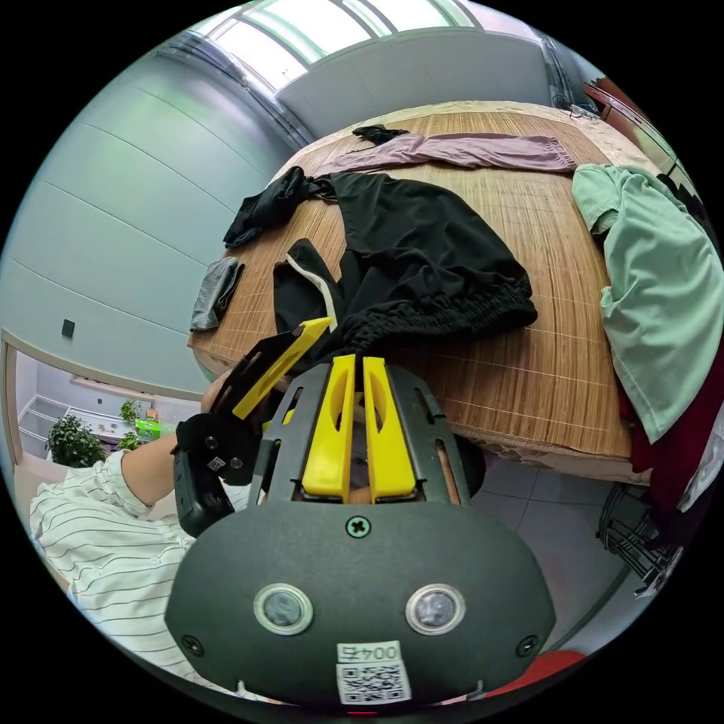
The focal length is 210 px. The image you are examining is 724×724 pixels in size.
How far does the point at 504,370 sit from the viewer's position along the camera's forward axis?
0.314 meters

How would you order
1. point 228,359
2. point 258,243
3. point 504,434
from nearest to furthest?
point 504,434
point 228,359
point 258,243

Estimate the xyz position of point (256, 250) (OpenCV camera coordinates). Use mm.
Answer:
(-511, -558, 848)

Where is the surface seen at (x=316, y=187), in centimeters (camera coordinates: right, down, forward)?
(-20.2, -78.8, 71.5)

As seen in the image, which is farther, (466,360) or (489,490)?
(489,490)

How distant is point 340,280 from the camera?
1.704 feet

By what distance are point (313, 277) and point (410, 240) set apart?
26.7 cm

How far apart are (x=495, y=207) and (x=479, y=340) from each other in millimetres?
385

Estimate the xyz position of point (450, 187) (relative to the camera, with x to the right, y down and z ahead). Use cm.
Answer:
(26.2, -52.9, 45.5)

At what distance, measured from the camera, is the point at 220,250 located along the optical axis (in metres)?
1.569

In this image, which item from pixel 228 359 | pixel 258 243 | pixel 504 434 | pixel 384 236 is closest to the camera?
pixel 504 434

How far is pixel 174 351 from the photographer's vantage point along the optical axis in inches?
54.07

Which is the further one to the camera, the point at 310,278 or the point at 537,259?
the point at 310,278

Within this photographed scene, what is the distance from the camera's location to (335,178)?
64.8 cm

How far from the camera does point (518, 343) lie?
312 millimetres

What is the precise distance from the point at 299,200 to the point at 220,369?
0.866 metres

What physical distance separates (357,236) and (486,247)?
0.358 m

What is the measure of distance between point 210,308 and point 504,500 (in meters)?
1.607

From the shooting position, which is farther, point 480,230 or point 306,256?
point 306,256

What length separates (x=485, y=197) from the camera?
15.75 inches

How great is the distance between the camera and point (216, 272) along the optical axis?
863 millimetres

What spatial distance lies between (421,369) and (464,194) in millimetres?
522

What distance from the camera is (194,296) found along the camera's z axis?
1.471 metres
